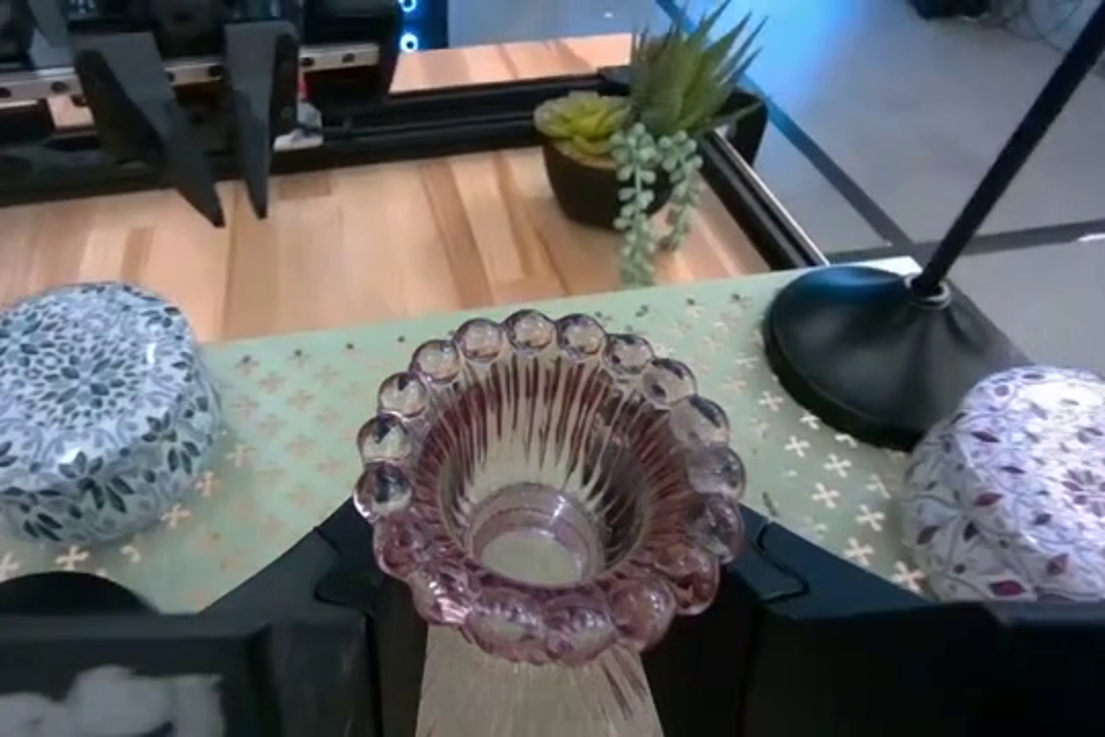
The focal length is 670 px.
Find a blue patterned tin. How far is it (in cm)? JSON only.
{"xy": [60, 412], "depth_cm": 14.3}
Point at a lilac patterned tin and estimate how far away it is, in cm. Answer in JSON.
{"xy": [1015, 514], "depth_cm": 12.7}
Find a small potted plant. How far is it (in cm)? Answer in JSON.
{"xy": [647, 123], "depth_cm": 40.6}
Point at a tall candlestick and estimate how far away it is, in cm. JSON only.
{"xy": [882, 349], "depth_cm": 18.4}
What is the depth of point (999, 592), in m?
0.133
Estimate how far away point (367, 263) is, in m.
0.443
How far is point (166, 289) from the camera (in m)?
0.427
